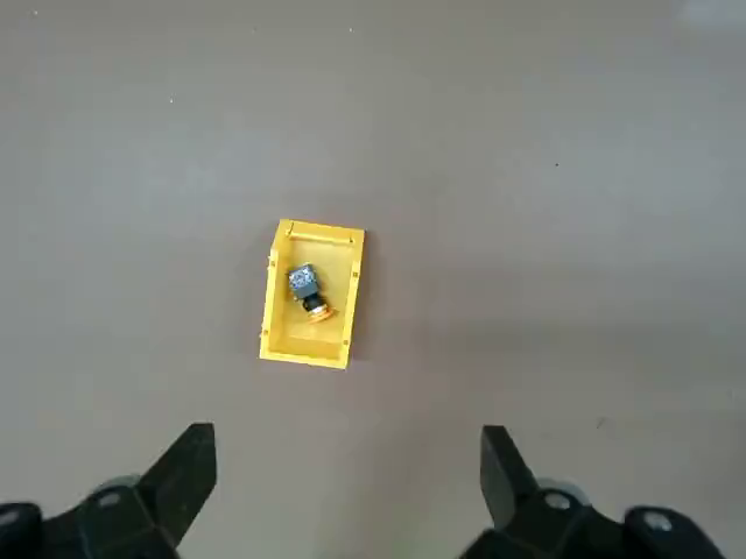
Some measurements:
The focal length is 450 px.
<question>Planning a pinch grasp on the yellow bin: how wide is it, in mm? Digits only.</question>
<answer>116</answer>
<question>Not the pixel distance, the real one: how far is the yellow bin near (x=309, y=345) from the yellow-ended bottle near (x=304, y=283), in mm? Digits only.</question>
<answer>89</answer>
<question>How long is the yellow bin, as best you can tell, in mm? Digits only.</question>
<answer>184</answer>
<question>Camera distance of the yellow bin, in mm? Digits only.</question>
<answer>633</answer>
